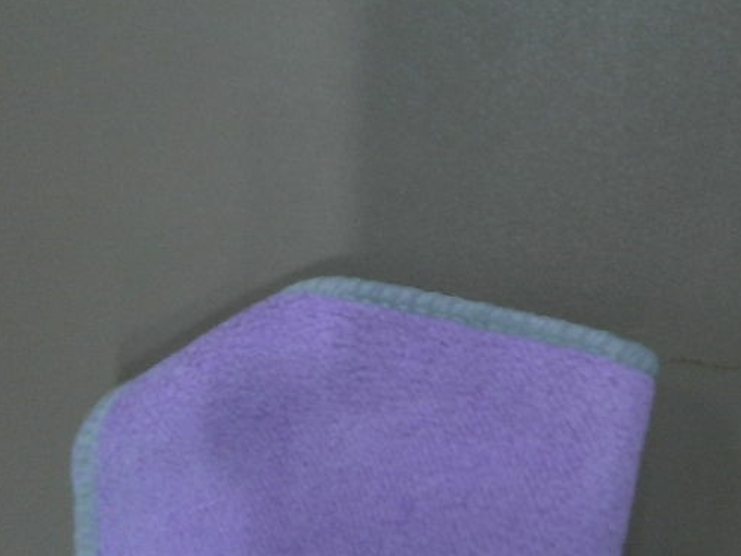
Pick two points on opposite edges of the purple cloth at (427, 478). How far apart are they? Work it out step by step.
True size ≈ 13.9 cm
Edge pixels: (74, 478), (635, 478)
Apparent size = 635 - 74 = 561 px
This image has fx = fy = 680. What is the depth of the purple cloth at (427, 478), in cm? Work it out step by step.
Distance = focal length × true size / apparent size = 680 × 13.9 / 561 = 16.8 cm
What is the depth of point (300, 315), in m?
0.164
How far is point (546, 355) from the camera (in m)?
0.162
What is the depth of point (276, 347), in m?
0.165
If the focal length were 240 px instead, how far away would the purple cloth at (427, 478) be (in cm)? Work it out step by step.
Distance = focal length × true size / apparent size = 240 × 13.9 / 561 = 5.9 cm
